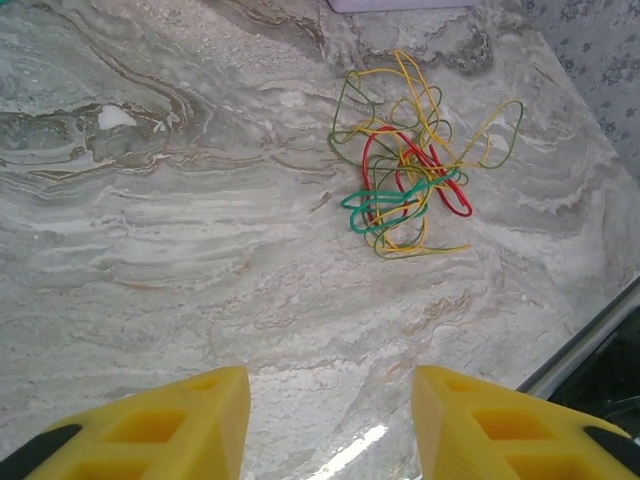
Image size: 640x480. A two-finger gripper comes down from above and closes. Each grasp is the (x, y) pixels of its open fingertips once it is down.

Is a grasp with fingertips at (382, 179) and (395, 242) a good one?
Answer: Yes

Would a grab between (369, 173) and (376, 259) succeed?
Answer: Yes

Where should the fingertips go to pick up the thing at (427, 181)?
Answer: [[387, 181], [404, 237]]

